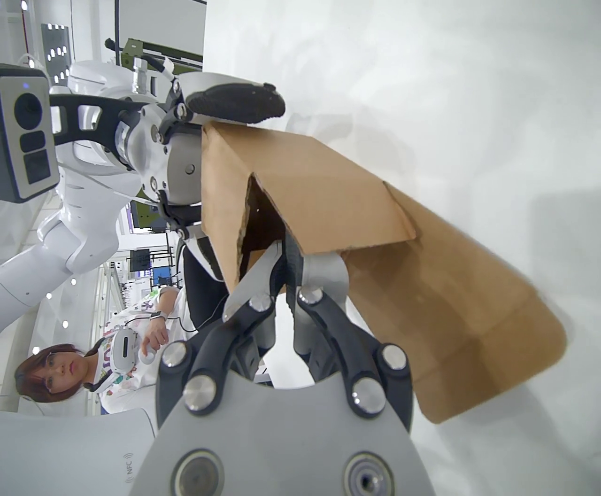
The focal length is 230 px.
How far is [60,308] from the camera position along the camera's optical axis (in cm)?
435.6

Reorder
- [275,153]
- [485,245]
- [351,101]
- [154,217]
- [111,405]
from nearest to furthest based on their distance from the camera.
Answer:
[485,245]
[275,153]
[351,101]
[111,405]
[154,217]

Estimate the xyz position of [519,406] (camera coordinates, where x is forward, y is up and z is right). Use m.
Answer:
(0.078, -0.070, 0.093)

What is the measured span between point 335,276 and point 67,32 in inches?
267.84

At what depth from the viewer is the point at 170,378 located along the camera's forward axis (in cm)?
6.2

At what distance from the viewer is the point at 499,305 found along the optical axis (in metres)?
0.08

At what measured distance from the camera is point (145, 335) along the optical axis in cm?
75.6

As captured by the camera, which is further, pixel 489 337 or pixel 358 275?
pixel 358 275

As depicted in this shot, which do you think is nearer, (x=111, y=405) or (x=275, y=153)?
(x=275, y=153)

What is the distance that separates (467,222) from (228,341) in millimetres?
106

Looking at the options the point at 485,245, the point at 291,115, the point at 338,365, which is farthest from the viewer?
the point at 291,115

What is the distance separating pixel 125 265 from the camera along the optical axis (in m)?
5.57

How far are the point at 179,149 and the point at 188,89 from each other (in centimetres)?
5.3

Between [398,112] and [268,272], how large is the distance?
0.346ft

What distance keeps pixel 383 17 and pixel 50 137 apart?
20.5 cm

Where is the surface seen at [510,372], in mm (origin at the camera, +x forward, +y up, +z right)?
(79, -54, 86)

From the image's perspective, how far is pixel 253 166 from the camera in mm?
97

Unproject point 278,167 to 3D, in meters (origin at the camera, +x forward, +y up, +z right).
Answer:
(0.103, 0.032, -0.007)

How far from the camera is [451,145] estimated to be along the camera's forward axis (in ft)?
0.31

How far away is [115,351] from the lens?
756 millimetres

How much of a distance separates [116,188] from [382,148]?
34.1cm

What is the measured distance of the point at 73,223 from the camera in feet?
1.07

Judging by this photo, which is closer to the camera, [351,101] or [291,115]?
[351,101]
